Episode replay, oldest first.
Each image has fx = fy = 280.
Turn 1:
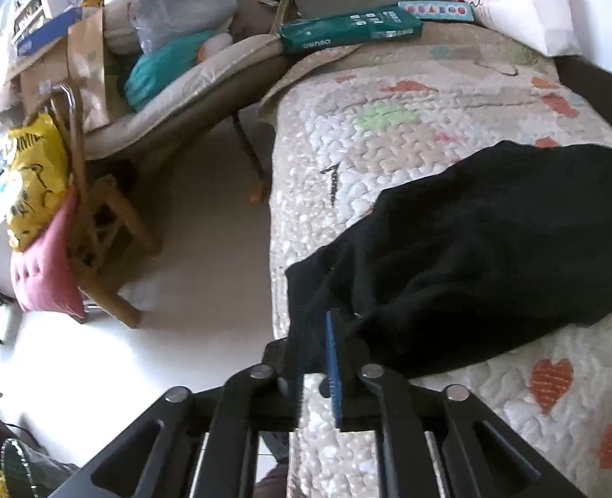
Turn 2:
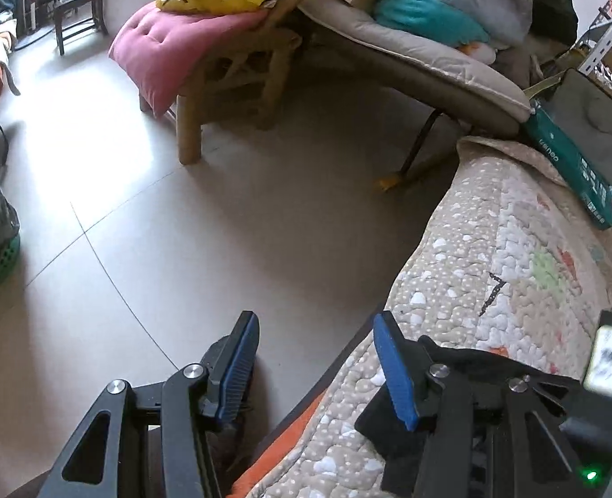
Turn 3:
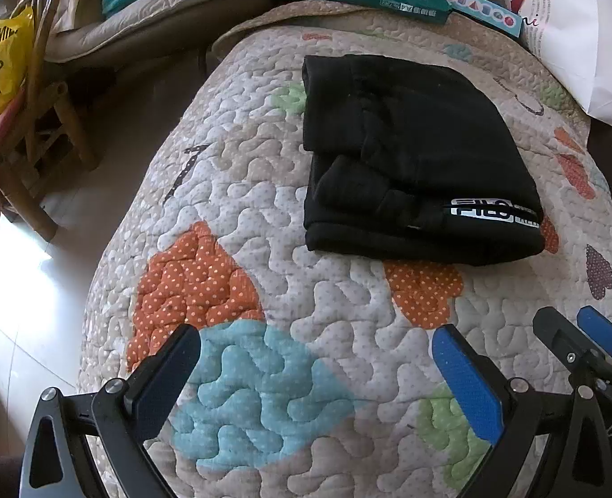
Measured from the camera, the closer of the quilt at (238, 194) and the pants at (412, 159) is the pants.
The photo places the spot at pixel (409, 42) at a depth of 14.3 inches.
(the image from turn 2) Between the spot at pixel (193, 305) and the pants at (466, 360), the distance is 17.7 inches.
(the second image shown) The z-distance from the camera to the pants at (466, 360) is 7.2 inches.
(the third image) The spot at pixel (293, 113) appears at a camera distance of 8.6 inches.
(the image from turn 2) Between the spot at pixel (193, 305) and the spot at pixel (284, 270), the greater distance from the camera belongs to the spot at pixel (284, 270).
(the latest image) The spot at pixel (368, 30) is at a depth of 14.4 inches.
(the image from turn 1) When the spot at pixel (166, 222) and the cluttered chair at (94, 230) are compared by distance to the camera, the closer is the cluttered chair at (94, 230).
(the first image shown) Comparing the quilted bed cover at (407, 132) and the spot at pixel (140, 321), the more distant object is the spot at pixel (140, 321).
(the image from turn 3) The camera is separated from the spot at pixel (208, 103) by 9.6 inches.
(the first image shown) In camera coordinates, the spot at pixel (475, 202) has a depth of 7.4 inches.
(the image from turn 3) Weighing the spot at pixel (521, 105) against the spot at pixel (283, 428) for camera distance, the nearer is the spot at pixel (283, 428).
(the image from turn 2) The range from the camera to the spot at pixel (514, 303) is 9.3 inches.
